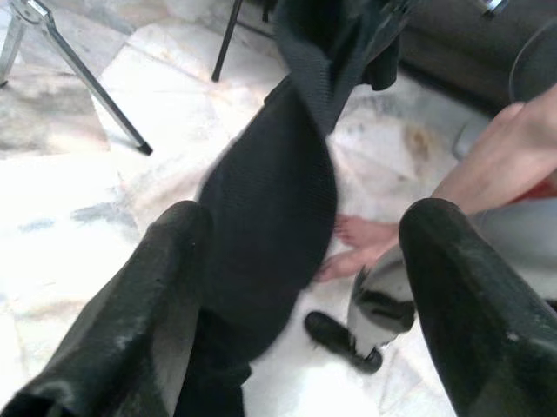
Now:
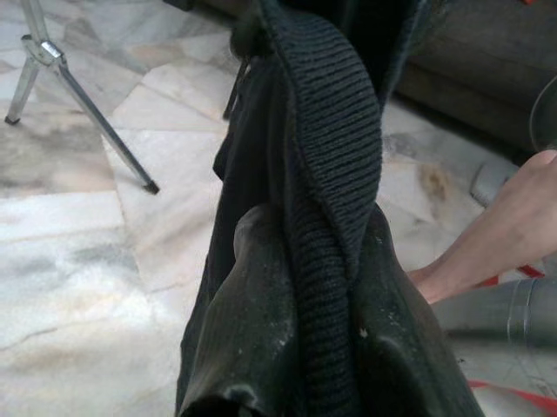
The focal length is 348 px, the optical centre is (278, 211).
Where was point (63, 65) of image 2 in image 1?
[51, 24]
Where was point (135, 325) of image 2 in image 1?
hidden
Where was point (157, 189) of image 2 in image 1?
[151, 150]
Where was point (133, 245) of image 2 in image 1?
[130, 203]
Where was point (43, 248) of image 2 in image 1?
[44, 208]
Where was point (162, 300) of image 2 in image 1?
hidden
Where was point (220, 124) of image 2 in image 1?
[210, 85]
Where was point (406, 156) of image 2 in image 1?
[391, 117]
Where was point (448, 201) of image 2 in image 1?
[431, 159]
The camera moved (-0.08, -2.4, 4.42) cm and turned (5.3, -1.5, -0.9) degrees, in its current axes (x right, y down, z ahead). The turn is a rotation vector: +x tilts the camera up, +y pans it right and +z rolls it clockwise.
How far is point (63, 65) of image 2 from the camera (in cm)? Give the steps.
In image 1: (51, 24)
Lens distortion: small
With the camera's turn undone = (51, 24) rotated by (-5.3, 1.5, 0.9) degrees = (76, 63)
Parallax in x = 76 - 63 = 13 px
Pixels from centre = 76 - 278 = -202 px
Depth = (focal length × move right - pixels from centre × move ahead) / parallax = (348 × (-0.08) - (-202) × 4.42) / 13 = (-27.84 - (-892.84)) / 13 = 865 / 13 = 66.5 cm
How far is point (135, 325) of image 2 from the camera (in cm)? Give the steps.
In image 1: hidden, so can't triangulate
Estimated depth ≈ 69.7 cm
